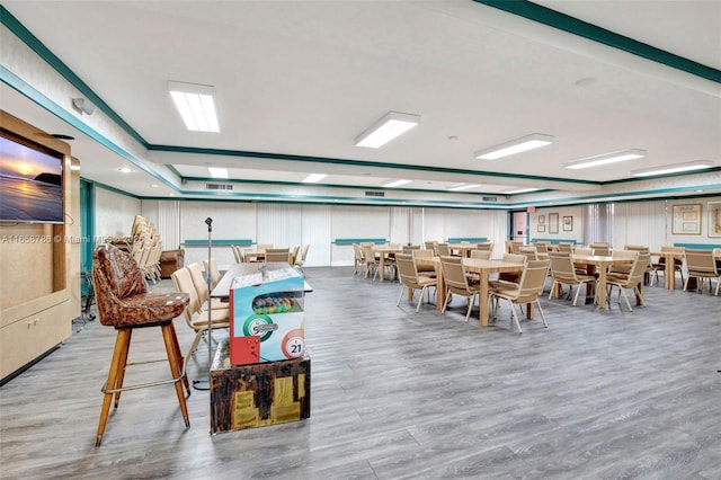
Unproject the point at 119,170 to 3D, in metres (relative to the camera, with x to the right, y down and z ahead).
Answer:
(-3.88, -1.12, 5.34)

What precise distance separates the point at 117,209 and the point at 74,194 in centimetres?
440

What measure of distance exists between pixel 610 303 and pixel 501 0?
5580 mm

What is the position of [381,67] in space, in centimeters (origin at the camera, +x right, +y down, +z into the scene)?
(18, -149, 285)

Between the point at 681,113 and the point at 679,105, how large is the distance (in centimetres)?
31

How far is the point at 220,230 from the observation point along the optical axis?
10.5m

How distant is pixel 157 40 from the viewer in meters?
2.42

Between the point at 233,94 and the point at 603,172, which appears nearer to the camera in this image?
the point at 233,94

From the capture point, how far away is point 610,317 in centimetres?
475

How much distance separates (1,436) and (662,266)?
36.4ft

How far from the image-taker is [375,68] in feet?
9.41

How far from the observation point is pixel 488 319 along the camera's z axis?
4547mm

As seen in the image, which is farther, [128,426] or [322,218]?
[322,218]

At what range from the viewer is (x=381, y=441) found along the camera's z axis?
76.5 inches

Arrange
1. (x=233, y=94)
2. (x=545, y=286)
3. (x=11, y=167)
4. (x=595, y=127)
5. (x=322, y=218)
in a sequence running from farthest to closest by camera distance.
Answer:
(x=322, y=218) > (x=545, y=286) > (x=595, y=127) > (x=233, y=94) > (x=11, y=167)

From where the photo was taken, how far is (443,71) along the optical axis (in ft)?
9.57

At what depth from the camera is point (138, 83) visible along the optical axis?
125 inches

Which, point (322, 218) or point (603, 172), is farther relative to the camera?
point (322, 218)

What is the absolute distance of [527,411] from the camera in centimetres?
225

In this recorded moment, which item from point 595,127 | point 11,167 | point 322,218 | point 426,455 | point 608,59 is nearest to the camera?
point 426,455

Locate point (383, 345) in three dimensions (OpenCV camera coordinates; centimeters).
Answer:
(25, 113, 355)

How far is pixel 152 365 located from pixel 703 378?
4.78m

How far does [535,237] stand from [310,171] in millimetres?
10728
